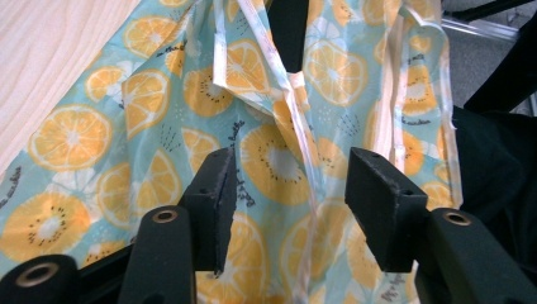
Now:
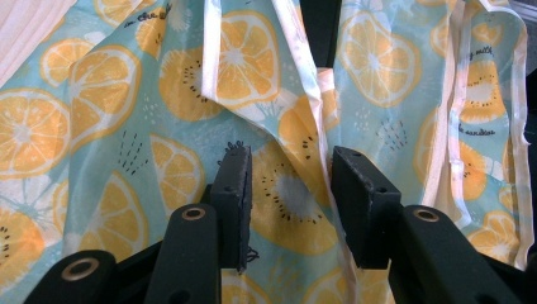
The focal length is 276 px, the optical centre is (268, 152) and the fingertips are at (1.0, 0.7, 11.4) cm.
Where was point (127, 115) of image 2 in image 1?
[163, 114]
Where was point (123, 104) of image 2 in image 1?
[161, 106]
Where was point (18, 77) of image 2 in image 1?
[69, 96]
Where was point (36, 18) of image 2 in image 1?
[76, 53]
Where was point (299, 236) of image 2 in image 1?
[283, 192]
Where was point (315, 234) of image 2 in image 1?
[296, 191]
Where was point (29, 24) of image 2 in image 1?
[72, 57]
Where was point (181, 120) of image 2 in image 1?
[202, 117]
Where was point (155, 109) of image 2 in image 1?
[182, 111]
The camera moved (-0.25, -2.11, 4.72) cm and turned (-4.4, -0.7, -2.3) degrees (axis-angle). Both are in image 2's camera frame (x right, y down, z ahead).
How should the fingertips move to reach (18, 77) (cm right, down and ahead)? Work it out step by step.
Match in image 1: (69, 96)
Lens distortion: small
Without the rotation = (69, 96) rotated by (4.4, 0.7, 2.3) degrees = (73, 66)
Disparity in x = 73 - 18 = 55 px
Pixels from centre = 73 - 268 = -195 px
Depth = (focal length × move right - pixels from centre × move ahead) / disparity = (276 × (-0.25) - (-195) × 4.72) / 55 = (-69 - (-920.4)) / 55 = 851.4 / 55 = 15.5 cm
Right of the camera ≈ -14.2 cm
Down from the camera ≈ -4.2 cm
Offset = (right, down, depth) - fingertips = (-14.2, -4.2, 15.5) - (1.0, 0.7, 11.4) = (-15.2, -4.9, 4.1) cm
Between the fingers? no
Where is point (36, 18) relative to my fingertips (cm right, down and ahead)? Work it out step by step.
Match in image 1: (76, 53)
Lens distortion: small
Without the rotation = (76, 53) rotated by (4.4, 0.7, 2.3) degrees = (80, 21)
Disparity in x = 80 - 36 = 44 px
Pixels from centre = 80 - 268 = -188 px
Depth = (focal length × move right - pixels from centre × move ahead) / disparity = (276 × (-0.25) - (-188) × 4.72) / 44 = (-69 - (-887.36)) / 44 = 818.36 / 44 = 18.6 cm
Right of the camera ≈ -15.8 cm
Down from the camera ≈ -9.1 cm
Offset = (right, down, depth) - fingertips = (-15.8, -9.1, 18.6) - (1.0, 0.7, 11.4) = (-16.8, -9.8, 7.2) cm
Between the fingers? no
